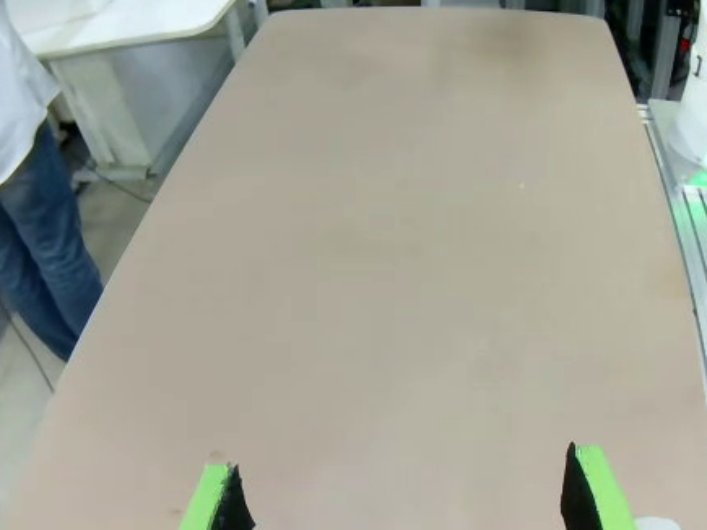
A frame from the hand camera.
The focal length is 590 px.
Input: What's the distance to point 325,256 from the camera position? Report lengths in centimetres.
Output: About 60.0 cm
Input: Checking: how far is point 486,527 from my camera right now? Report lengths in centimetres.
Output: About 39.6 cm
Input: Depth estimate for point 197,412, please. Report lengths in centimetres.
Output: About 49.1 cm
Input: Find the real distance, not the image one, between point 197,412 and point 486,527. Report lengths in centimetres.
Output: About 26.1 cm
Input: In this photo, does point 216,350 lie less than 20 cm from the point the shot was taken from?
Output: No
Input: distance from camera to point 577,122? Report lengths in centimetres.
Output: About 71.2 cm
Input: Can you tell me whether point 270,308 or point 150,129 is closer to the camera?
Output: Point 270,308
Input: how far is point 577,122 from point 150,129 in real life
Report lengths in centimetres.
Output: About 183.7 cm
